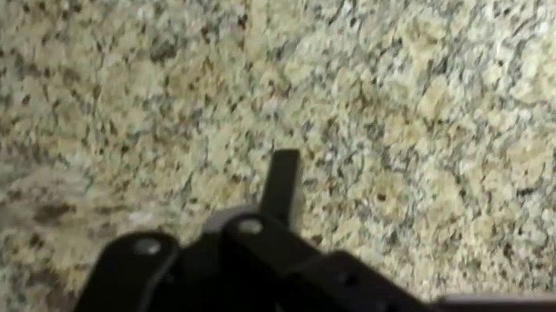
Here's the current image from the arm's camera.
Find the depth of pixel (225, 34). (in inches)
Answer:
Approximately 15.6 inches.
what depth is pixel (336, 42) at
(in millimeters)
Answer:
384 millimeters from the camera.
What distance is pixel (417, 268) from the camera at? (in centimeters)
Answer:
Maybe 41.9 centimeters.
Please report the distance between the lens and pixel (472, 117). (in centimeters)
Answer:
It's roughly 38.0 centimeters from the lens.
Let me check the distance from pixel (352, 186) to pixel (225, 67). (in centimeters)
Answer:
Somewhere around 12.2 centimeters.
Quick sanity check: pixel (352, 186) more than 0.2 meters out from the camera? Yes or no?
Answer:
Yes.
